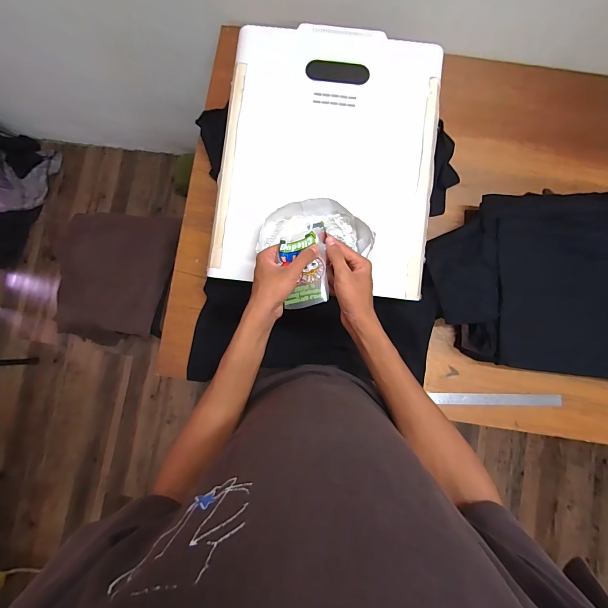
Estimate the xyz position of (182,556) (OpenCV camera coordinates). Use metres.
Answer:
(-0.074, 0.154, 0.193)

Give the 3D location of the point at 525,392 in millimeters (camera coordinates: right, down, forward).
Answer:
(517, 205, 739)

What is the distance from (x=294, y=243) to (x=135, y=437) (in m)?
1.447

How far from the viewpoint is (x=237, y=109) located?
0.614 metres

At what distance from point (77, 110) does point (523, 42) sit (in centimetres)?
189.8

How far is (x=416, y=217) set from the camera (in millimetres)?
596

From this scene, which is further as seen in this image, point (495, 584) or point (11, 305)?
point (11, 305)

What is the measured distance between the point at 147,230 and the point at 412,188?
754 millimetres

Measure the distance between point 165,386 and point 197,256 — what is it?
969 millimetres

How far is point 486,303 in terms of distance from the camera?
65.6cm

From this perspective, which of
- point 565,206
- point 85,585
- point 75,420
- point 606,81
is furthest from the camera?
point 75,420

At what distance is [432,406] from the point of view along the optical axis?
416 millimetres

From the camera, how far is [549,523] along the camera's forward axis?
4.785ft

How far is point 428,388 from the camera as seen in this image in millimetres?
731

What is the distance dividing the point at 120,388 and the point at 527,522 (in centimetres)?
198.4

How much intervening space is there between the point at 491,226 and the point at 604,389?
1.542 ft

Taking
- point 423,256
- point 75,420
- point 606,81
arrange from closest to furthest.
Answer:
point 423,256, point 606,81, point 75,420

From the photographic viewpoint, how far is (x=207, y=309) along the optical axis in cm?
71.8

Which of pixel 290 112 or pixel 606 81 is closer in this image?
pixel 290 112

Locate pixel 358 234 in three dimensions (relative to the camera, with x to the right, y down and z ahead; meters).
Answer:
(0.100, -0.128, 0.584)

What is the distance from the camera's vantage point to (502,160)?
0.772 m

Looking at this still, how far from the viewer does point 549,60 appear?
3.103 ft

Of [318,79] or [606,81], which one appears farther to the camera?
[606,81]
